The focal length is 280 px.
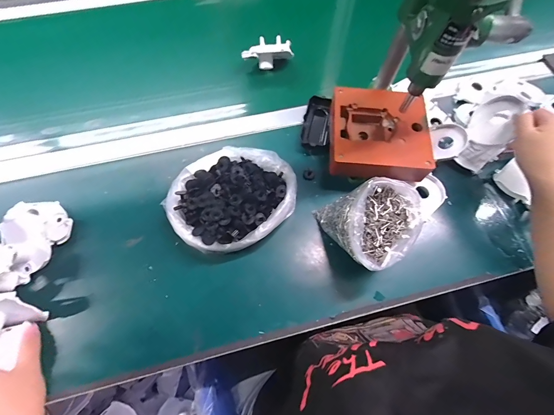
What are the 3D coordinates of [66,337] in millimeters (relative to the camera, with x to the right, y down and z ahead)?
(-287, 176, 385)

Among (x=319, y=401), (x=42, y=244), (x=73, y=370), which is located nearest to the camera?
(x=319, y=401)

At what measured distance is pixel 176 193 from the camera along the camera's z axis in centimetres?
43.2

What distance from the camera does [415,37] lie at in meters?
0.327

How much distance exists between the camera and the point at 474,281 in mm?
421

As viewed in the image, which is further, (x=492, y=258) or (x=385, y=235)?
(x=492, y=258)

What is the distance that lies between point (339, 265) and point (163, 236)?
0.281 m

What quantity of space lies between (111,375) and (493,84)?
808 millimetres

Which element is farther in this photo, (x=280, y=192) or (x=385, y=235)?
(x=280, y=192)

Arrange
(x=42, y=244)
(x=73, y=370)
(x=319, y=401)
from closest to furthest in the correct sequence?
(x=319, y=401) → (x=73, y=370) → (x=42, y=244)

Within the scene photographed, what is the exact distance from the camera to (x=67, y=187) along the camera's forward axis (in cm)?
47.4

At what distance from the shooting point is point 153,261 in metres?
0.429

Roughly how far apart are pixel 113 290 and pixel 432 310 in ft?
1.925

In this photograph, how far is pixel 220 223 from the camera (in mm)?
403

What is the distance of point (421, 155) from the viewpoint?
424 mm

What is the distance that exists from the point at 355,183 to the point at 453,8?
262mm

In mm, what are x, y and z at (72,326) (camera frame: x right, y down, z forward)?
(-281, 164, 389)

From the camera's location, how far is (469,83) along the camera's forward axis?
21.18 inches

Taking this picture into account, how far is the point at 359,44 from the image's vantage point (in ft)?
3.351

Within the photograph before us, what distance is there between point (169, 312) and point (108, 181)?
0.248m

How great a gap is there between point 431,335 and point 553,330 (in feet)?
0.550

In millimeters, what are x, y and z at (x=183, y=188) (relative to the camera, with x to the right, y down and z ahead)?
(-144, -29, 436)
